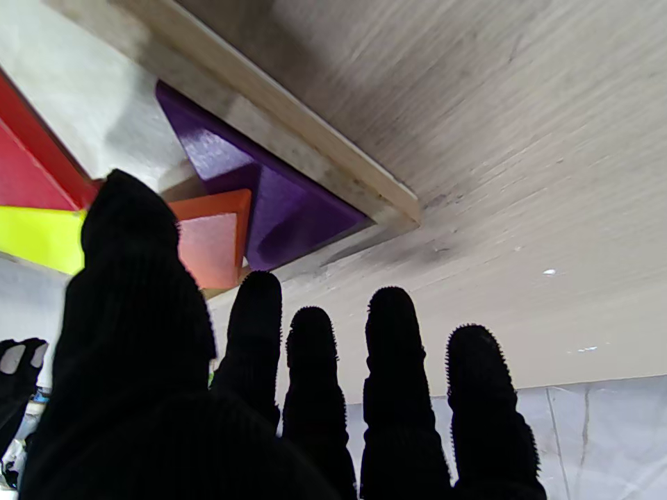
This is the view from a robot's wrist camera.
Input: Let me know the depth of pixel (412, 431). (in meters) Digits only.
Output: 0.118
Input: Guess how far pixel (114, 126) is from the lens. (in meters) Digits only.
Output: 0.102
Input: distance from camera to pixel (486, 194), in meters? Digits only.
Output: 0.125
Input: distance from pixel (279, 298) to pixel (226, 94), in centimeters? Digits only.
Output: 7.6
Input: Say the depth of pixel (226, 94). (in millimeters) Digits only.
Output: 86
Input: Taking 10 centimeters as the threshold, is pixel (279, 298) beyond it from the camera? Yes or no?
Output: yes
